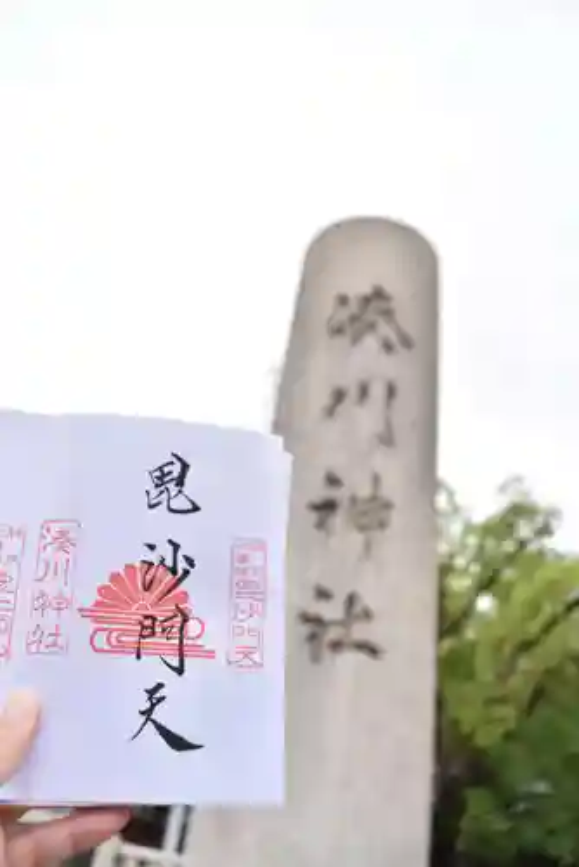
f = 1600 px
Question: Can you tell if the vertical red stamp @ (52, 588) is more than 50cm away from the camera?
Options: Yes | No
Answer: Yes

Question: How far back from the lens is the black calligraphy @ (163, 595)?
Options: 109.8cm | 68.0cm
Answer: 68.0cm

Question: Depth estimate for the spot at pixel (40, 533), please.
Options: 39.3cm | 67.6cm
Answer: 67.6cm

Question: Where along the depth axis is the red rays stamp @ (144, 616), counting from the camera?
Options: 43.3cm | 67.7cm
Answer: 67.7cm

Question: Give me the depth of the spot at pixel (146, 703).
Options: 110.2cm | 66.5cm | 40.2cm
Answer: 66.5cm

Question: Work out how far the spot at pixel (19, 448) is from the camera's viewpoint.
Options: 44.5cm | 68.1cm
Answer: 68.1cm

